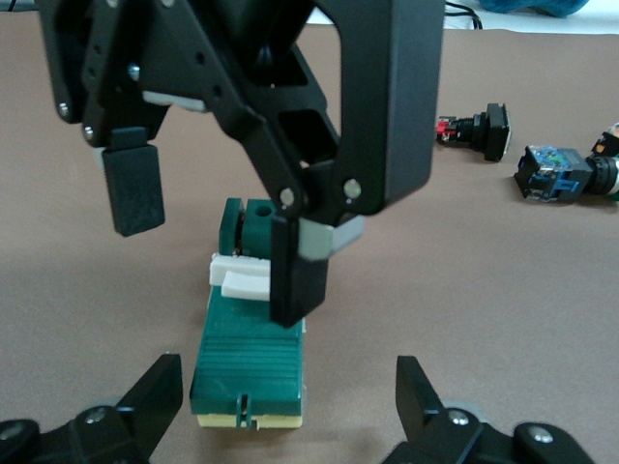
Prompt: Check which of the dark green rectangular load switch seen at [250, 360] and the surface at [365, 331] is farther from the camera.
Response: surface at [365, 331]

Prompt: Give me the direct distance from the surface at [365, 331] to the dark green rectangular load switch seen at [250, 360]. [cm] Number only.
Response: 7.2

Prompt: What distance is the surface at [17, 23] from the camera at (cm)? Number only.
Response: 53.6

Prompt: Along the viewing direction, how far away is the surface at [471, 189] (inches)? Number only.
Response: 11.7

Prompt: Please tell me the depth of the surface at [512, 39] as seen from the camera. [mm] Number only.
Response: 618

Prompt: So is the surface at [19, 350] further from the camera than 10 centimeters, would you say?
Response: yes

